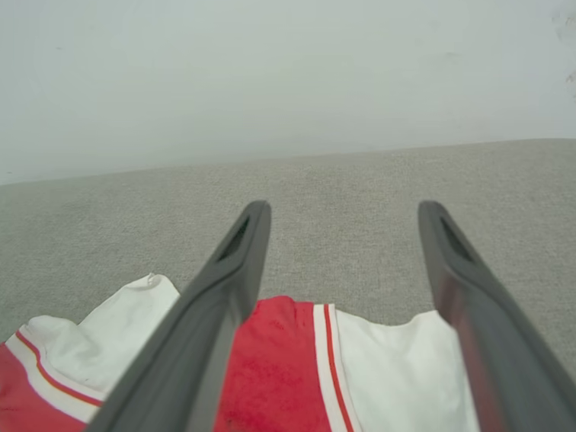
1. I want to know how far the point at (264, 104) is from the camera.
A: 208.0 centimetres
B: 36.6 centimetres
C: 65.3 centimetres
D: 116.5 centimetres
C: 65.3 centimetres
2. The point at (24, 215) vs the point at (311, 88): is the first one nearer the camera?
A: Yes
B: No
A: Yes
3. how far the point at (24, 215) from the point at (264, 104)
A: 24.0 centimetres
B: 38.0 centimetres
B: 38.0 centimetres
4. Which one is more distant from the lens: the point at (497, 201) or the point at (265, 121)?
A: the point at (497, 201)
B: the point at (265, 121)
B: the point at (265, 121)
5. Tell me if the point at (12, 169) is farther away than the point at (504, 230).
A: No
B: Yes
B: Yes
